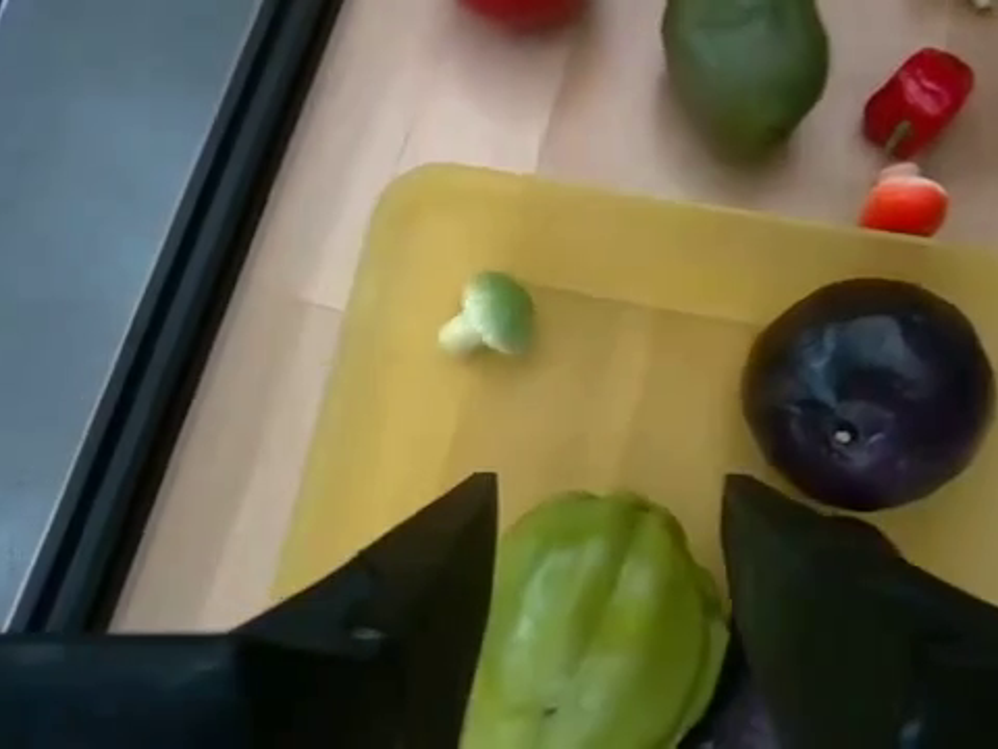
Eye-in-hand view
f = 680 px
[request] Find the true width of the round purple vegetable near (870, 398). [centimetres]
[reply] I'd put it at 6.5 centimetres.
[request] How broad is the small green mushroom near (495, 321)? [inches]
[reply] Roughly 1.0 inches.
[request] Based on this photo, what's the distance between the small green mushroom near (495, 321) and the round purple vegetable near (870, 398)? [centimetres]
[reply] 11.8 centimetres or so.
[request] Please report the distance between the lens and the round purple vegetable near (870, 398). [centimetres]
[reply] The camera is 17.8 centimetres from the round purple vegetable near (870, 398).
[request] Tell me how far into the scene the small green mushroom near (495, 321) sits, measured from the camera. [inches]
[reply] Roughly 9.0 inches from the viewpoint.
